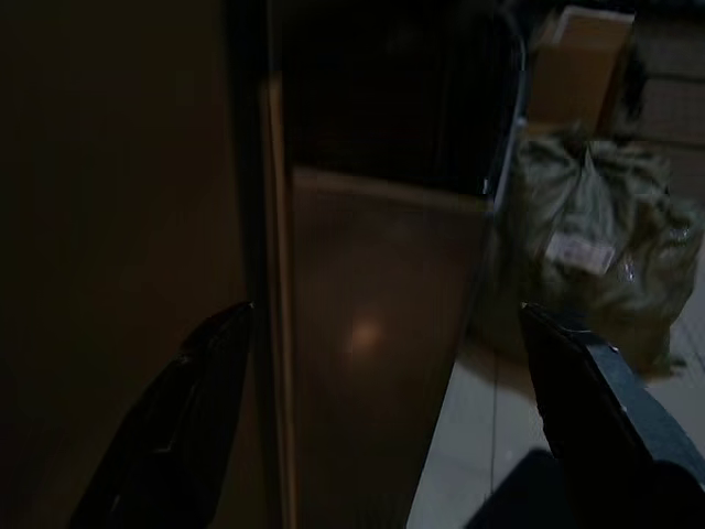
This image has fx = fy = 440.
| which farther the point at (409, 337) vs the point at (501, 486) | The point at (501, 486). |
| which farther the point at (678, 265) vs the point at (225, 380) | The point at (678, 265). |
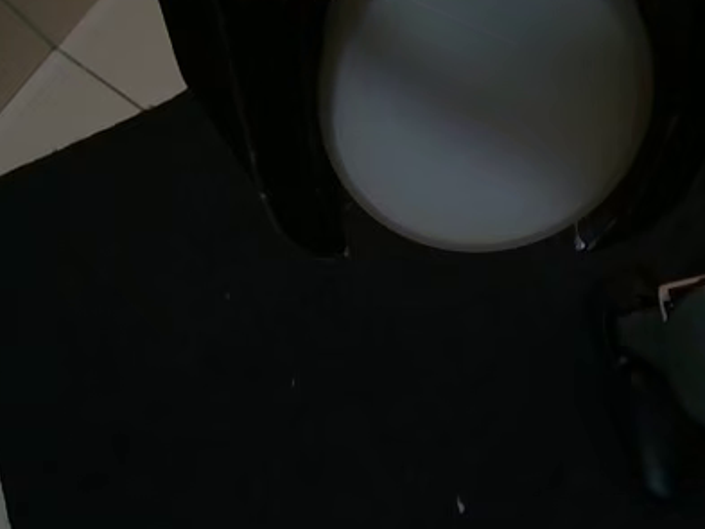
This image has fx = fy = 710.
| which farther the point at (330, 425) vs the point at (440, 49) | The point at (330, 425). |
